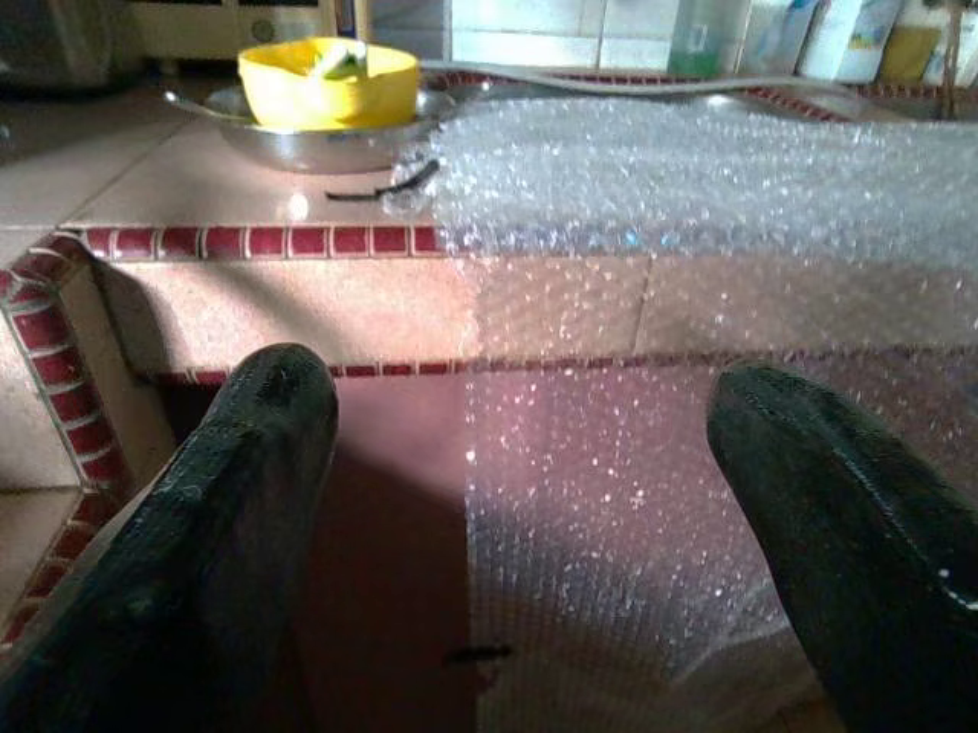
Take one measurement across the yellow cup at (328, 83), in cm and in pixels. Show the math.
Actual span ≈ 10.1 cm
Opposite edges: (243, 83), (419, 83)
Span in the image = 419 − 243 = 176 px
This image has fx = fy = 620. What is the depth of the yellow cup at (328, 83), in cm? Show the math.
Depth = focal length × actual span / span in the image = 620 × 10.1 / 176 = 35.6 cm
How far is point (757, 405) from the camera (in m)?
0.09
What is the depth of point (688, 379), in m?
0.36
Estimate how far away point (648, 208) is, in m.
0.31
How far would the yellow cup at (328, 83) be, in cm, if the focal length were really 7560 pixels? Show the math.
Depth = focal length × actual span / span in the image = 7560 × 10.1 / 176 = 433.8 cm
